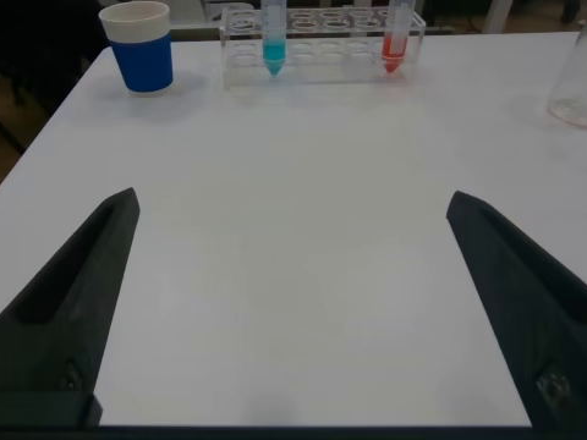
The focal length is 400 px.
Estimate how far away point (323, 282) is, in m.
0.275
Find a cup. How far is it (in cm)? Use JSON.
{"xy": [142, 54], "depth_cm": 44.2}
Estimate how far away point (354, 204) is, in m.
0.333
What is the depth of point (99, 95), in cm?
48.7
